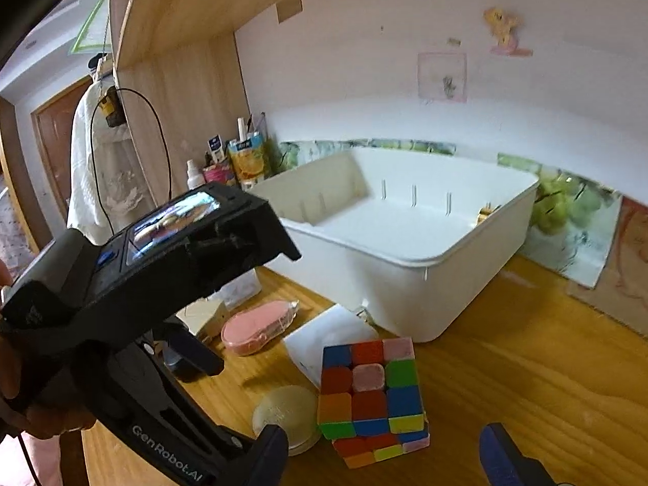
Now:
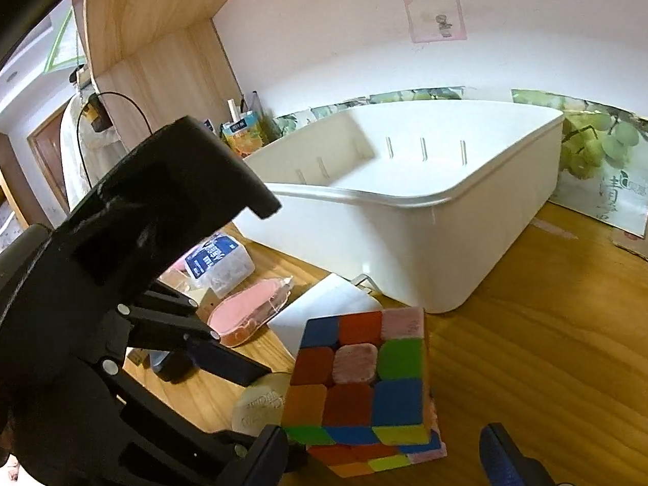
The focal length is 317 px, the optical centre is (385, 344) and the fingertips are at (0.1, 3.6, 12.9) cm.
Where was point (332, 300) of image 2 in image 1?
[337, 325]
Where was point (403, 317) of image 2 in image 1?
[399, 345]
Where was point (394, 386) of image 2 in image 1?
[400, 391]
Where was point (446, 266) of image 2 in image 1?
[429, 308]
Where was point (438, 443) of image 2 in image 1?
[426, 433]
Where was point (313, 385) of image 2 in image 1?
[339, 393]
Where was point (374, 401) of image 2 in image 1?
[387, 402]
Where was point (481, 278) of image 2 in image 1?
[454, 317]
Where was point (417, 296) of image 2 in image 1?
[403, 328]
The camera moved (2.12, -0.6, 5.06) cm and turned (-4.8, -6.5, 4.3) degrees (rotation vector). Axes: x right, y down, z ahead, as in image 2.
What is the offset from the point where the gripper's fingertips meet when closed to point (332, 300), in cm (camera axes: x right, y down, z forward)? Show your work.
Same point in image 1: (337, 325)
Lens distortion: small
Corrected for the turn = (337, 325) rotated by (4.8, 6.5, -4.3) degrees = (371, 301)
Shift in x = 371 - 332 = 39 px
Pixels from centre = 371 - 385 = -14 px
Depth = (focal length × move right - pixels from centre × move ahead) / shift = (317 × 2.12 - (-14) × 5.06) / 39 = (672.04 - (-70.84)) / 39 = 742.88 / 39 = 19.0 cm
Right of the camera = (x - centre x) × depth / focal length = (332 - 385) × 19.0 / 317 = -3.2 cm
Down from the camera = (y - centre y) × depth / focal length = (300 - 344) × 19.0 / 317 = -2.6 cm
From the fingertips = (right, down, depth) - fingertips = (-3.2, -2.6, 19.0) - (0.1, 3.6, 12.9) = (-3.3, -6.2, 6.1) cm
Is that point where the fingertips would close? no
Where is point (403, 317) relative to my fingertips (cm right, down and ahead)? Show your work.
Same point in image 1: (399, 345)
Lens distortion: small
Corrected for the turn = (399, 345) rotated by (4.8, 6.5, -4.3) degrees = (434, 316)
Shift in x = 434 - 403 = 31 px
Pixels from centre = 434 - 385 = 49 px
Depth = (focal length × move right - pixels from centre × move ahead) / shift = (317 × 2.12 - 49 × 5.06) / 31 = (672.04 - 247.94) / 31 = 424.1 / 31 = 13.7 cm
Right of the camera = (x - centre x) × depth / focal length = (403 - 385) × 13.7 / 317 = 0.8 cm
Down from the camera = (y - centre y) × depth / focal length = (317 - 344) × 13.7 / 317 = -1.2 cm
From the fingertips = (right, down, depth) - fingertips = (0.8, -1.2, 13.7) - (0.1, 3.6, 12.9) = (0.7, -4.8, 0.8) cm
Is that point where the fingertips would close? no
